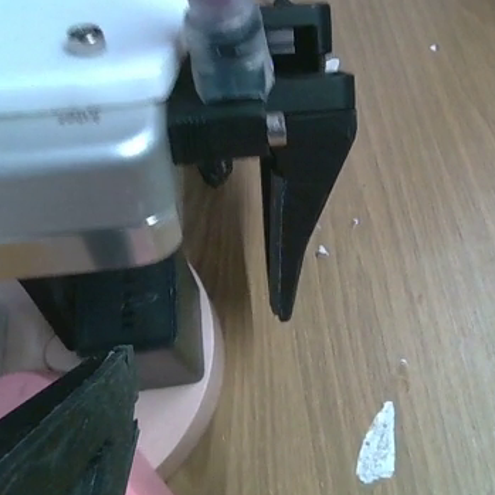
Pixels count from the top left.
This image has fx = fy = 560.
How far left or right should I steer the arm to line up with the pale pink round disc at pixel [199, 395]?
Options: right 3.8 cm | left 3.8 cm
left 3.8 cm
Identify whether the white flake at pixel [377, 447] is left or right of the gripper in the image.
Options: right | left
right
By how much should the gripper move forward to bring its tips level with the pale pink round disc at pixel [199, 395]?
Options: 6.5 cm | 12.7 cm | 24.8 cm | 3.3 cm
6.5 cm
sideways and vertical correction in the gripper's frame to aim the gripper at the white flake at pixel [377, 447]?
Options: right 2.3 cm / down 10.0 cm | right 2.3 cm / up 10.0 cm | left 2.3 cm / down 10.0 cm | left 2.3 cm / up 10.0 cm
right 2.3 cm / down 10.0 cm
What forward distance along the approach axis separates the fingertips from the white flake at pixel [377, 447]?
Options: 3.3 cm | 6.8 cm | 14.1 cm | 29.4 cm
6.8 cm
